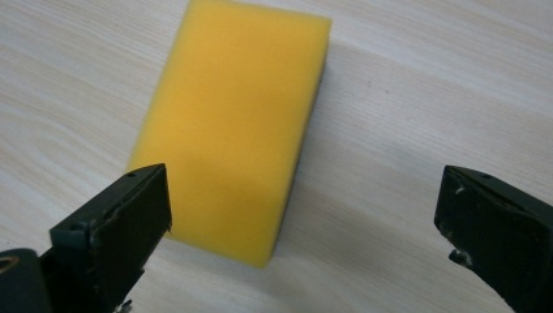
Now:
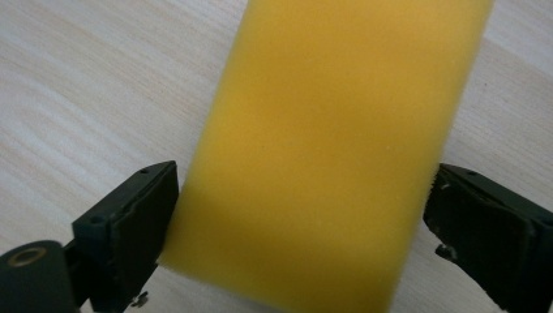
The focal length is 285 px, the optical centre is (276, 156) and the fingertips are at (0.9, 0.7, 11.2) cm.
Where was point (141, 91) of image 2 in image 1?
[120, 117]
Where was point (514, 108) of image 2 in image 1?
[395, 96]
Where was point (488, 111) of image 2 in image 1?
[374, 100]
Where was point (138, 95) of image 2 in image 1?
[119, 121]
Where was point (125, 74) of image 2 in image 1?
[109, 107]
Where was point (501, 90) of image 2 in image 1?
[382, 85]
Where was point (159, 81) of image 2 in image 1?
[132, 108]
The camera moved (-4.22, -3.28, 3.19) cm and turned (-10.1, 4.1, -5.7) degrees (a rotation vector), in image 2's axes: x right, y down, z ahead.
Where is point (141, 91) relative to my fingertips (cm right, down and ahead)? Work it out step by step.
Same point in image 1: (120, 117)
Lens distortion: small
With the camera's turn undone = (120, 117) rotated by (10.1, -4.1, 5.7) degrees = (92, 43)
Shift in x = 92 - 141 = -49 px
Pixels from centre = 92 - 276 = -184 px
Depth = (focal length * move right - pixels from centre * move ahead) / shift = (285 * (-4.22) - (-184) * 3.19) / (-49) = (-1202.7 - (-586.96)) / (-49) = -615.74 / (-49) = 12.6 cm
Right of the camera = (x - centre x) * depth / focal length = (141 - 276) * 12.6 / 285 = -6.0 cm
Down from the camera = (y - centre y) * depth / focal length = (91 - 156) * 12.6 / 285 = -2.9 cm
From the fingertips = (right, down, depth) - fingertips = (-6.0, -2.9, 12.6) - (0.9, 0.7, 11.2) = (-6.9, -3.6, 1.4) cm
Is that point where the fingertips would close? no
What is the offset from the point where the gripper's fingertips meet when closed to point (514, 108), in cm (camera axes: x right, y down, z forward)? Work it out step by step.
Same point in image 1: (395, 96)
Lens distortion: small
With the camera's turn undone = (395, 96) rotated by (10.1, -4.1, 5.7) degrees = (385, 55)
Shift in x = 385 - 514 = -129 px
Pixels from centre = 385 - 276 = 109 px
Depth = (focal length * move right - pixels from centre * move ahead) / shift = (285 * (-4.22) - 109 * 3.19) / (-129) = (-1202.7 - 347.71) / (-129) = -1550.41 / (-129) = 12.0 cm
Right of the camera ≈ 10.2 cm
Down from the camera ≈ -2.0 cm
From the fingertips = (right, down, depth) - fingertips = (10.2, -2.0, 12.0) - (0.9, 0.7, 11.2) = (9.3, -2.7, 0.8) cm
Is that point where the fingertips would close? no
